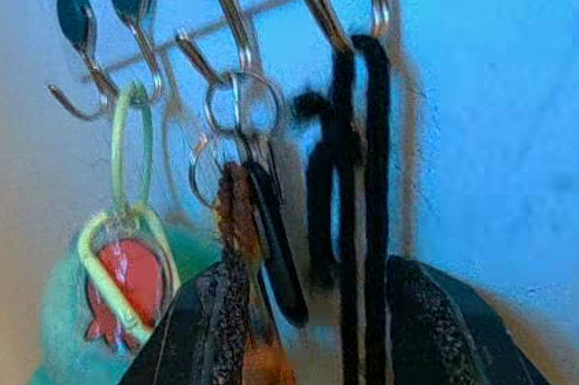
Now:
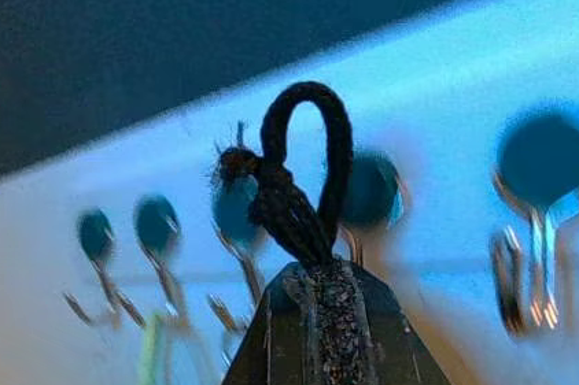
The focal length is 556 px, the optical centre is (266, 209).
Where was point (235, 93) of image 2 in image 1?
out of view
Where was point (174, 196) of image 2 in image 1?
out of view
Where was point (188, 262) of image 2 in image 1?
[167, 17]
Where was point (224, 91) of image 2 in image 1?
out of view
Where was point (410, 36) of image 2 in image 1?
out of view
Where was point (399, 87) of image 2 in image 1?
out of view
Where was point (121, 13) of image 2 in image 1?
out of view
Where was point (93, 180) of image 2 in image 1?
out of view
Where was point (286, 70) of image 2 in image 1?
out of view
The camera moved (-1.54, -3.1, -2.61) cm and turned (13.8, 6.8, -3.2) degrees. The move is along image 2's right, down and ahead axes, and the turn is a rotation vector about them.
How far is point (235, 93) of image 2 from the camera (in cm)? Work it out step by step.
In image 1: out of view, so can't triangulate
Depth ≈ 15.1 cm
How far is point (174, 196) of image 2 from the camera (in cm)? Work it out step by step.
In image 1: out of view, so can't triangulate
Depth ≈ 16.5 cm
